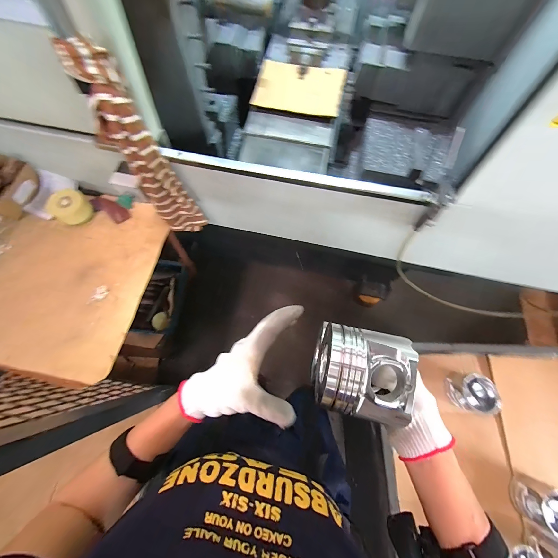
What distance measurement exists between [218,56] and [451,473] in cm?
106.3

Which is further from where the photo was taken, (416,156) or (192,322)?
(192,322)

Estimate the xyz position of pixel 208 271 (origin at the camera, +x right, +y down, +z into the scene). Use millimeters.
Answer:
(-376, -45, 1335)

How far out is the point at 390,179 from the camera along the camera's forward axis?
0.788 meters

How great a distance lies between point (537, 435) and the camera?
0.743 meters

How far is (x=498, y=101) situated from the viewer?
0.625 metres

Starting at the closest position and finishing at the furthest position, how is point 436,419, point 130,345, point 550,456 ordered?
point 436,419 → point 550,456 → point 130,345

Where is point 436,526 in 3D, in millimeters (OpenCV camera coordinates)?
(169, 264, 278)

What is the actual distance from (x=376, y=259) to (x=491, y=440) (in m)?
0.790

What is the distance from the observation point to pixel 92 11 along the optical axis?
0.347 metres

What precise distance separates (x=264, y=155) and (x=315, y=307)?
95.5 cm

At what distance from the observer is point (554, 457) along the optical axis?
2.332ft

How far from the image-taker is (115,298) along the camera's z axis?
0.663 m

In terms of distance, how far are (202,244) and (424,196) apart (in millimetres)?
1016

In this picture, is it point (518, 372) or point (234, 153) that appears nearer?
point (518, 372)

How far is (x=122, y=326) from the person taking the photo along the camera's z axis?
642 mm

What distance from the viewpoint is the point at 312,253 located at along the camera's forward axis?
1348mm

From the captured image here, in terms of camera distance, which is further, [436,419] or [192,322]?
[192,322]

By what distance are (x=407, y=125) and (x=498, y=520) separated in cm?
114.6

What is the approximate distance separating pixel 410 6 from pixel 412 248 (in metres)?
0.743

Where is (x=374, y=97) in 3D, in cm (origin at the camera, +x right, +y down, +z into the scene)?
(30.9, -58.8, 80.3)

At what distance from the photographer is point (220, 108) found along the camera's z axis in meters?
0.841

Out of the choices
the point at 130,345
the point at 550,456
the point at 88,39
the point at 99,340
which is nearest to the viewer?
the point at 88,39
